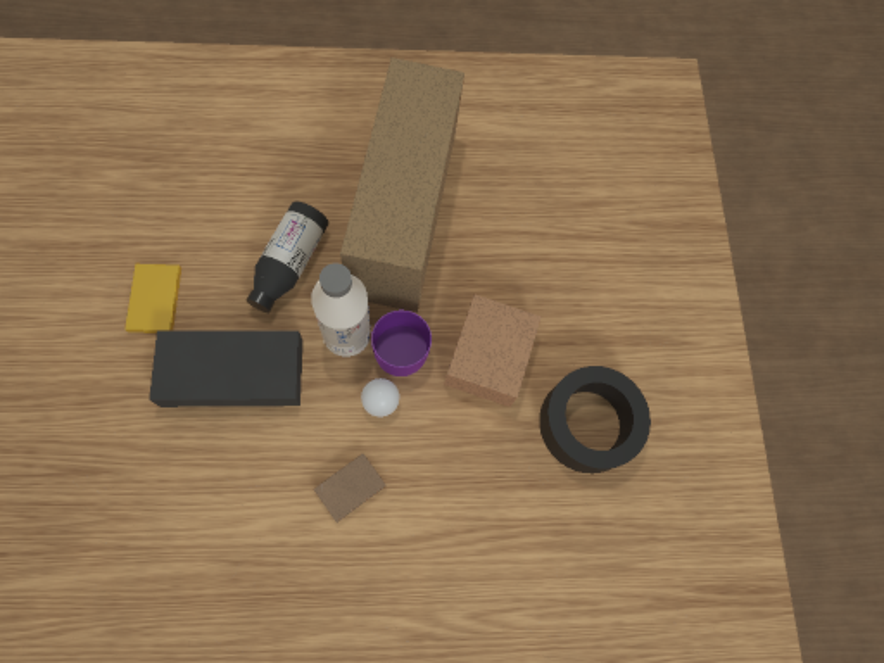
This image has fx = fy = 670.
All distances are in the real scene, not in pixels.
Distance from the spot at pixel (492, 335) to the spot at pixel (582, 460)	16.6 cm
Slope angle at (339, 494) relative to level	0 deg
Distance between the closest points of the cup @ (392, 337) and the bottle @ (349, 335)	0.6 cm
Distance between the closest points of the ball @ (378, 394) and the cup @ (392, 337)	1.0 cm
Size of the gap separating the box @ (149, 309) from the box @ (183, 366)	0.9 cm
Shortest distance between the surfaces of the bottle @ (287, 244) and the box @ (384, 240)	4.1 cm
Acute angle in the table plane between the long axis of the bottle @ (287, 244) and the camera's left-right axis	67 deg
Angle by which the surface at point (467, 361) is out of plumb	90 deg
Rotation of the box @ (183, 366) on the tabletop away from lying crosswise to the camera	1 deg
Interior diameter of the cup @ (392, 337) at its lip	6.4 cm
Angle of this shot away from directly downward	19 deg
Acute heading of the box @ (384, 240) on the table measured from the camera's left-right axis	79 deg
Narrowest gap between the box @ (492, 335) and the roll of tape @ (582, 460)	3.5 cm
